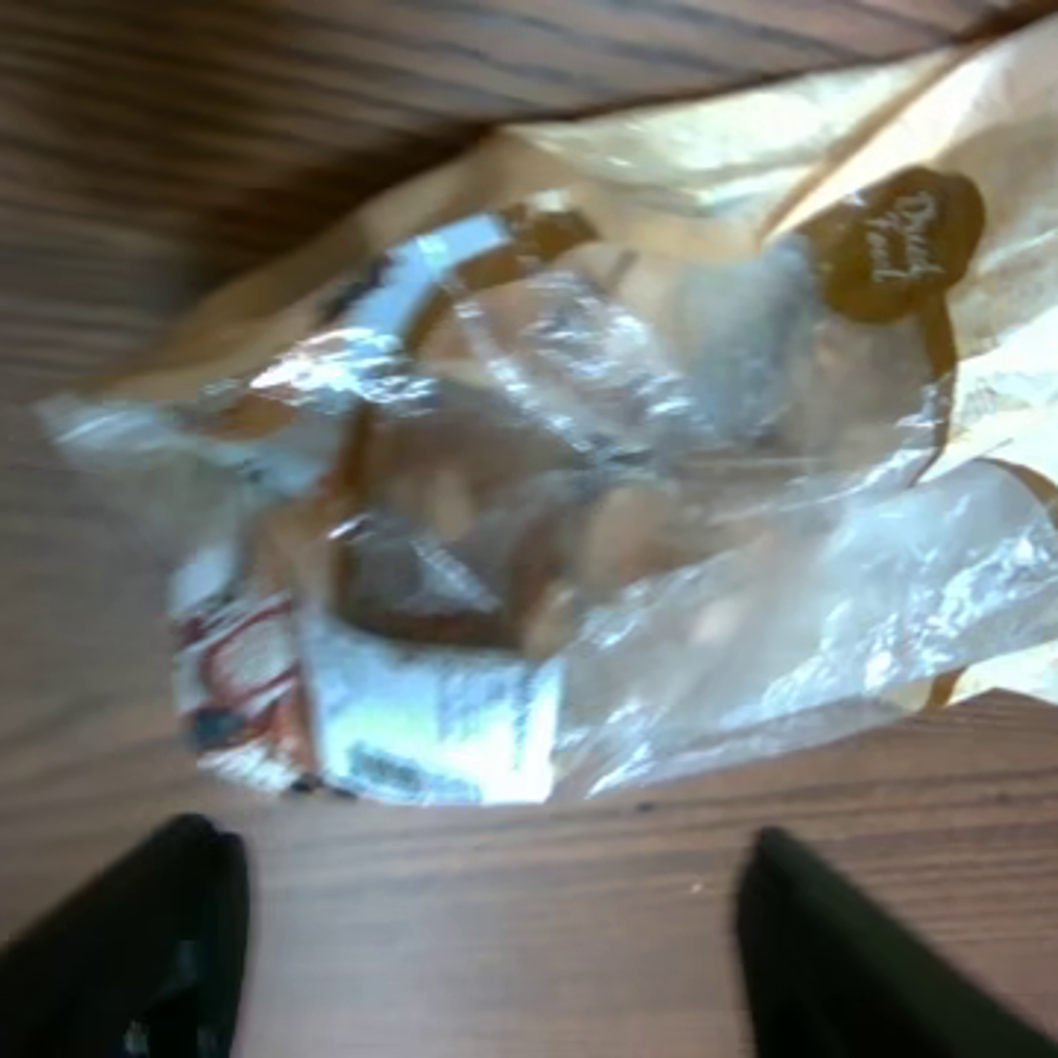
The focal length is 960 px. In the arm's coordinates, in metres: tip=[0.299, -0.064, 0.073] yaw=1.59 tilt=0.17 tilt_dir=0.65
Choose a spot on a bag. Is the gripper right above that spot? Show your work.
Bag: pixel (756, 427)
Where the gripper would land: (442, 583)
Error right in the picture ~ 0.045 m
Error up in the picture ~ 0.018 m
Picture right, in the arm's axes = (cos(yaw), sin(yaw)) = (cos(1.59), sin(1.59)) = (-0.019, 1.000)
Picture up, in the arm's axes = (-sin(yaw), cos(yaw)) = (-1.000, -0.019)
Move = error right * picture right + error up * picture up = 0.045 * (-0.019, 1.000) + 0.018 * (-1.000, -0.019) = (-0.019, 0.045) m
Target = tip + move = (0.299, -0.064) + (-0.019, 0.045) = (0.280, -0.019) m
Length of the move = sqrt((-0.019)**2 + 0.045**2) = 0.049 m
Lined up (within 0.02 m)? 0.049 >= 0.02, so no
